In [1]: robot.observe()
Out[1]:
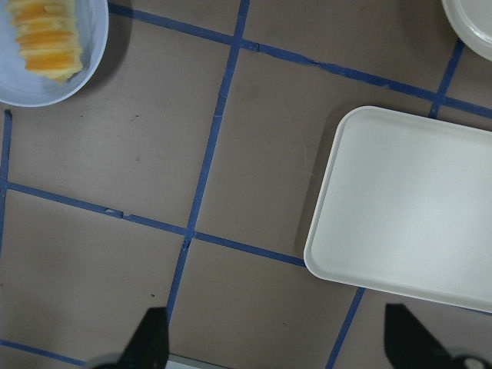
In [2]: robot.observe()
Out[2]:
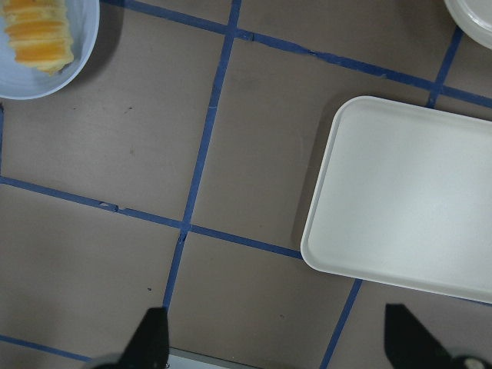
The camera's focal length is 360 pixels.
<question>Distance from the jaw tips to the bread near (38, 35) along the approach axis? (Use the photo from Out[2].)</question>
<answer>approx. 21.7 centimeters</answer>
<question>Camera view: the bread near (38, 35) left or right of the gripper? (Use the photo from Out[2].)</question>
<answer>left</answer>
